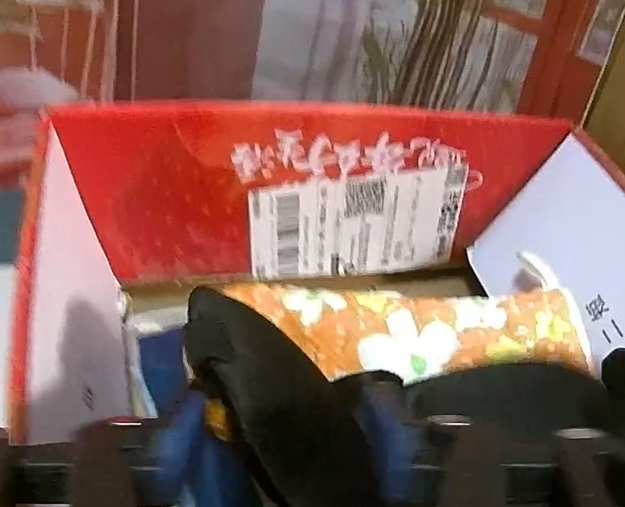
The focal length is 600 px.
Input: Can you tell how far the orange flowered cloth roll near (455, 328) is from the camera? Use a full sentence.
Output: The camera depth at the orange flowered cloth roll near (455, 328) is 11.6 inches.
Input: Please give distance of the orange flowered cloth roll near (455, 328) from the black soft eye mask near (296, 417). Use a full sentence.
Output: Between the orange flowered cloth roll near (455, 328) and the black soft eye mask near (296, 417), the distance is 6.5 inches.
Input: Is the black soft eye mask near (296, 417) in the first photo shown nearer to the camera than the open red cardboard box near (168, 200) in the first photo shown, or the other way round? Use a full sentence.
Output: Of the open red cardboard box near (168, 200) in the first photo shown and the black soft eye mask near (296, 417) in the first photo shown, the camera is closer to the black soft eye mask.
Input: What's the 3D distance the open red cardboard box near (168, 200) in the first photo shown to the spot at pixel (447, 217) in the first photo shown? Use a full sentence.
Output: The segment joining the open red cardboard box near (168, 200) in the first photo shown and the spot at pixel (447, 217) in the first photo shown has a length of 6.7 inches.
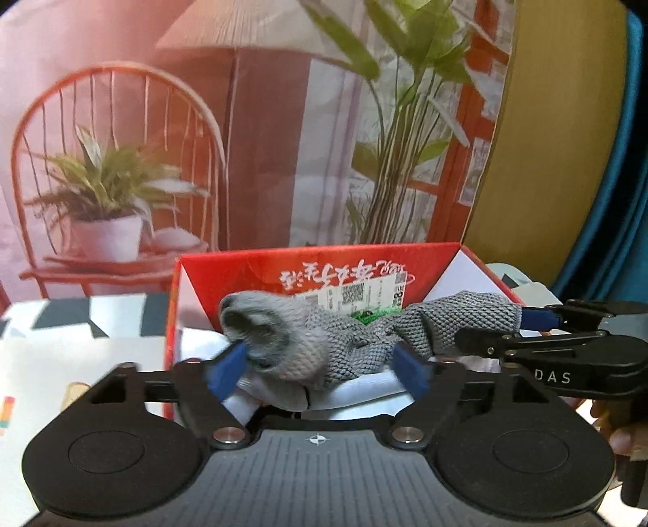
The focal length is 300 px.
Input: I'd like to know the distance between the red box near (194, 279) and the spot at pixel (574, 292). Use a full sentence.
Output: The straight-line distance between the red box near (194, 279) and the spot at pixel (574, 292) is 31.0 inches.
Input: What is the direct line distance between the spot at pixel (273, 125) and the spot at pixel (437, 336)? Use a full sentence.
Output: Measured point to point, the spot at pixel (273, 125) and the spot at pixel (437, 336) are 14.5 inches apart.
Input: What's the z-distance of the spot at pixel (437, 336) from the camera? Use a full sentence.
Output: The camera sees the spot at pixel (437, 336) at a depth of 8.6 inches.
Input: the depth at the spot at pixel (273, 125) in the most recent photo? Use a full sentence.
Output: The picture puts the spot at pixel (273, 125) in the most recent photo at a depth of 16.3 inches.
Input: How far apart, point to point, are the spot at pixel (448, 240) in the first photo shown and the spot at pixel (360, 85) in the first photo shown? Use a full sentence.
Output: The vector from the spot at pixel (448, 240) in the first photo shown to the spot at pixel (360, 85) in the first photo shown has a length of 9.8 inches.
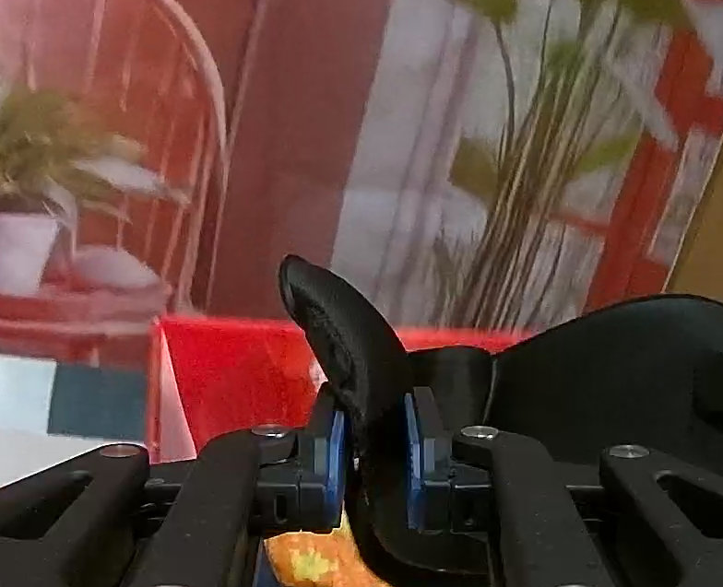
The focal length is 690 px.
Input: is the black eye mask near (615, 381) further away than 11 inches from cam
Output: No
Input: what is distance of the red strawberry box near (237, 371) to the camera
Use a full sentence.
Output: The red strawberry box near (237, 371) is at a depth of 15.8 inches.
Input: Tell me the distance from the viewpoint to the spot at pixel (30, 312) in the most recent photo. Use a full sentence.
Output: The estimated depth of the spot at pixel (30, 312) in the most recent photo from the camera is 24.5 inches.
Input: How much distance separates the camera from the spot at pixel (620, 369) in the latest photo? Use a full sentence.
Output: The spot at pixel (620, 369) in the latest photo has a depth from the camera of 7.7 inches.
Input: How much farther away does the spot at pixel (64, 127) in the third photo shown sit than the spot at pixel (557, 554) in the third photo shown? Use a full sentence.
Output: The distance from the camera to the spot at pixel (64, 127) in the third photo shown minus the distance to the spot at pixel (557, 554) in the third photo shown comes out to 18.3 inches.
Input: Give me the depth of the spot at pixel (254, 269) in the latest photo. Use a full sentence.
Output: The spot at pixel (254, 269) in the latest photo appears at a camera distance of 25.7 inches.
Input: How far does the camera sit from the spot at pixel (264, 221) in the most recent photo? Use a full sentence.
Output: The spot at pixel (264, 221) in the most recent photo has a depth from the camera of 24.6 inches.
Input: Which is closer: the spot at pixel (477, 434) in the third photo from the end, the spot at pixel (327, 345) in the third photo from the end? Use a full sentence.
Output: Between the spot at pixel (327, 345) in the third photo from the end and the spot at pixel (477, 434) in the third photo from the end, the nearer to the camera turns out to be the spot at pixel (477, 434) in the third photo from the end.
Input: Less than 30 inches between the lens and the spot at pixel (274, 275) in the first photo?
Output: Yes
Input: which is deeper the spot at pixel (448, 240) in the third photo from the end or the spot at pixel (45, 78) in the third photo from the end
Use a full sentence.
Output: Of the spot at pixel (448, 240) in the third photo from the end and the spot at pixel (45, 78) in the third photo from the end, the more remote from the camera is the spot at pixel (45, 78) in the third photo from the end.
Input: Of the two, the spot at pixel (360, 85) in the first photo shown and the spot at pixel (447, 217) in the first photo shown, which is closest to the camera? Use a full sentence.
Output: Between the spot at pixel (360, 85) in the first photo shown and the spot at pixel (447, 217) in the first photo shown, the lens is nearest to the spot at pixel (447, 217) in the first photo shown.
